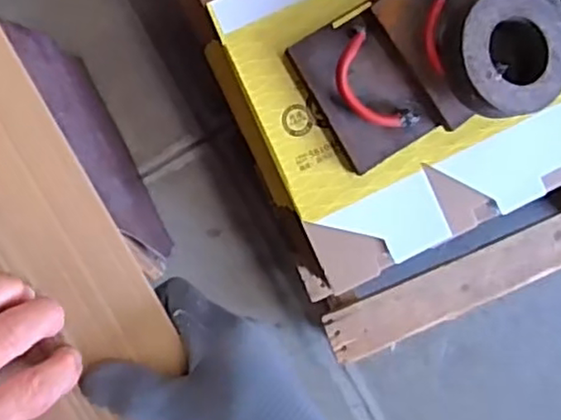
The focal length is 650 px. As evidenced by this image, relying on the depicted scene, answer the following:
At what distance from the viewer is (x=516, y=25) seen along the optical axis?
33.40 inches

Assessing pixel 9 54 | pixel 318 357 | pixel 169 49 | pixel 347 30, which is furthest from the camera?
pixel 318 357

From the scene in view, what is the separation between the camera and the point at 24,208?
327mm

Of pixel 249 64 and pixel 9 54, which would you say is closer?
pixel 9 54

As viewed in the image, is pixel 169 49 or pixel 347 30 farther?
pixel 169 49

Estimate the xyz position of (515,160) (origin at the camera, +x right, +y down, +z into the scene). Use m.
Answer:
(0.352, -0.077, 0.995)

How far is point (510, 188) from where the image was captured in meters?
0.986

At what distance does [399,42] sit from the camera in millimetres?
844

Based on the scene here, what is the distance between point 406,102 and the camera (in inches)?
34.59

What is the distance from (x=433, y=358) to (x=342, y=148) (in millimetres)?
513

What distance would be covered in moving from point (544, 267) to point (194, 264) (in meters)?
0.586

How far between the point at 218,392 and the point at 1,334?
109 mm

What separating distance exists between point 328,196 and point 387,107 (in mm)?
147

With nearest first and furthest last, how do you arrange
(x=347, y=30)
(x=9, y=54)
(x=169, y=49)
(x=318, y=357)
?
(x=9, y=54)
(x=347, y=30)
(x=169, y=49)
(x=318, y=357)

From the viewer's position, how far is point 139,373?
0.338 meters

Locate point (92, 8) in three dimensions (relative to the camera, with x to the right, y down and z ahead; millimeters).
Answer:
(-313, -334, 1041)

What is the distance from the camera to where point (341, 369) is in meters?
1.196

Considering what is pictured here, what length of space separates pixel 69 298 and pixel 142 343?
1.75 inches

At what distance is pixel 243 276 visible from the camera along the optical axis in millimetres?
1137

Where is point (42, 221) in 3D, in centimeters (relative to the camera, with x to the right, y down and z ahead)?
(-12.1, 0.5, 33.0)

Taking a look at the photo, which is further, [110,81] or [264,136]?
[110,81]

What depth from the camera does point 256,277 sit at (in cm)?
113.9

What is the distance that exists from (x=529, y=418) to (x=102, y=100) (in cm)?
96.8
